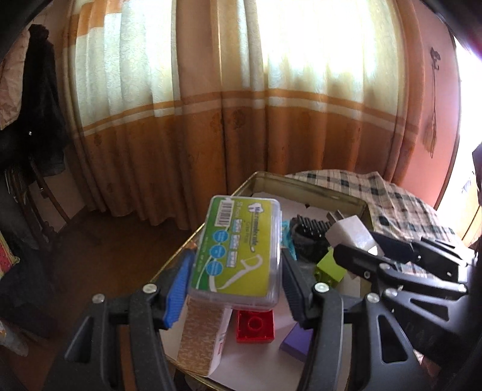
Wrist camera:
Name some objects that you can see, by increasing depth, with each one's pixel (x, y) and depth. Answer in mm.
purple block: [296, 343]; 112 mm
red toy block: [252, 327]; 131 mm
black hair brush: [309, 241]; 190 mm
metal tray: [291, 189]; 299 mm

